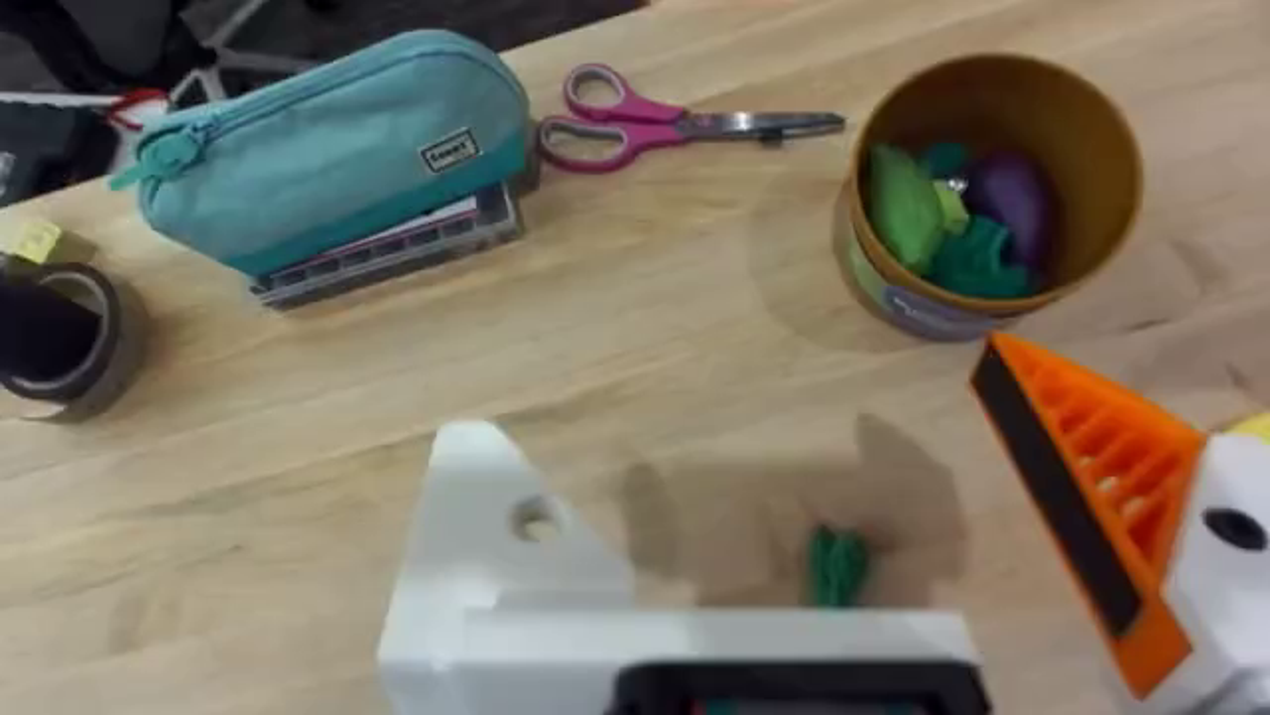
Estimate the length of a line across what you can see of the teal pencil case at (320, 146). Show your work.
True size: about 11.0 cm
Edges: (296, 75), (353, 241)
Size in the image = sqrt((353 - 296)^2 + (241 - 75)^2) = 176 px
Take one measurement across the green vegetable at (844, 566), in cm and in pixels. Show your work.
True size: about 3.4 cm
Edges: (808, 566), (868, 566)
Size in the image = 868 - 808 = 60 px
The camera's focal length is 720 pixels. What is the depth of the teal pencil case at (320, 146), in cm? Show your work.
Distance = focal length * true size / size in the image = 720 * 11.0 / 176 = 45.0 cm
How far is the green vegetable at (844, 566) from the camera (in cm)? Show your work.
Distance = focal length * true size / size in the image = 720 * 3.4 / 60 = 40.8 cm
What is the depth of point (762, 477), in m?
0.453
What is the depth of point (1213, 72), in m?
0.499
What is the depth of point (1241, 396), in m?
0.428
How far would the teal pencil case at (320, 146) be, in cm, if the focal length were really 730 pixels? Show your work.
Distance = focal length * true size / size in the image = 730 * 11.0 / 176 = 45.6 cm
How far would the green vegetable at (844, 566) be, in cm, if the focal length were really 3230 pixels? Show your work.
Distance = focal length * true size / size in the image = 3230 * 3.4 / 60 = 183.0 cm
